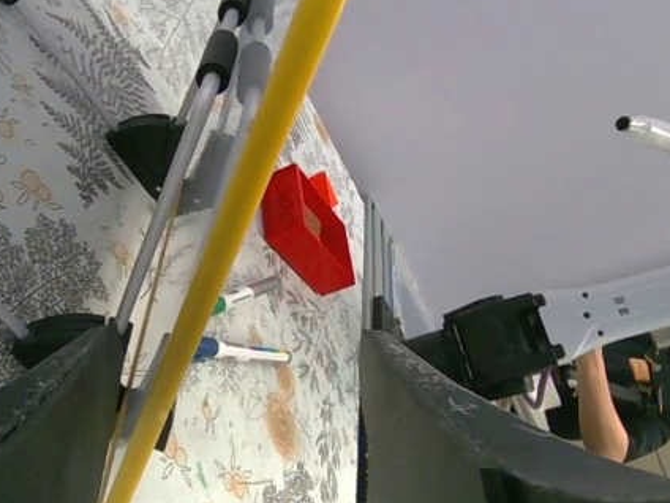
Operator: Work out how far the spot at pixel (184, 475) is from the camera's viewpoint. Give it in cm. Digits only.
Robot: 30.5
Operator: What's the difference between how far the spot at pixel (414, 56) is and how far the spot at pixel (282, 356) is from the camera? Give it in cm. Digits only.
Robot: 39.0
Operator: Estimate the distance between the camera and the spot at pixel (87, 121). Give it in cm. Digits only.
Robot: 33.6
